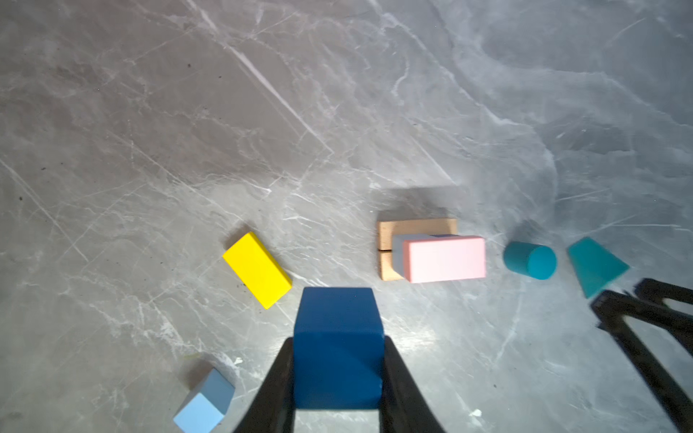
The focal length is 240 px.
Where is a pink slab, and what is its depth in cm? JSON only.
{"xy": [444, 259], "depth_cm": 18.6}
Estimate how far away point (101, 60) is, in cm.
21.5
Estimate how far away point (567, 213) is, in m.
0.260
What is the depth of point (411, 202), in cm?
24.3
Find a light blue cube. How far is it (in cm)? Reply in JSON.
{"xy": [203, 409], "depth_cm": 19.8}
